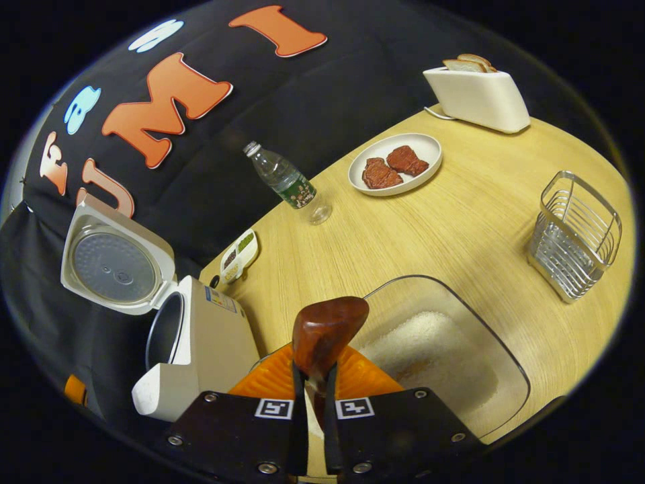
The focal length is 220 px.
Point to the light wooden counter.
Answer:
(458, 228)

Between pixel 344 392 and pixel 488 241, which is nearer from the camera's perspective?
pixel 344 392

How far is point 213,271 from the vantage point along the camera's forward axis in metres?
0.670

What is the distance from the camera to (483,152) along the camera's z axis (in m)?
0.277

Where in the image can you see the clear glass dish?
(451,349)

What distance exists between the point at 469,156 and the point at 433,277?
0.882 ft

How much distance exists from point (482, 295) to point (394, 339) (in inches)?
4.67

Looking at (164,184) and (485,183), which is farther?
(164,184)

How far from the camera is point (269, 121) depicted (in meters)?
0.476

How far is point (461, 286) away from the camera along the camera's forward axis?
8.11 inches

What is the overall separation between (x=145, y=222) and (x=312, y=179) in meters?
0.615

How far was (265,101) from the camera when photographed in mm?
431

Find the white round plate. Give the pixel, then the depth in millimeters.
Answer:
(382,152), 441 millimeters

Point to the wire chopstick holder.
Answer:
(576, 235)

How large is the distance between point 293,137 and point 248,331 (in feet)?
1.776

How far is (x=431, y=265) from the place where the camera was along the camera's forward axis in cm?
24.8

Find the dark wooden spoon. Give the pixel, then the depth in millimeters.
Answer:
[327, 329], 81 millimeters

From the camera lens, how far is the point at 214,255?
2.466 feet

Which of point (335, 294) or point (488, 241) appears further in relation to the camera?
point (335, 294)

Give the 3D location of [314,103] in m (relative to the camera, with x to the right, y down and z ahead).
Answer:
(-0.017, -0.420, 0.461)

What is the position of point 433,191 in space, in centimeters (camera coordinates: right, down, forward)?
(18.2, -9.4, 31.2)

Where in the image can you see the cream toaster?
(475, 97)

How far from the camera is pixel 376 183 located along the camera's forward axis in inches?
15.30
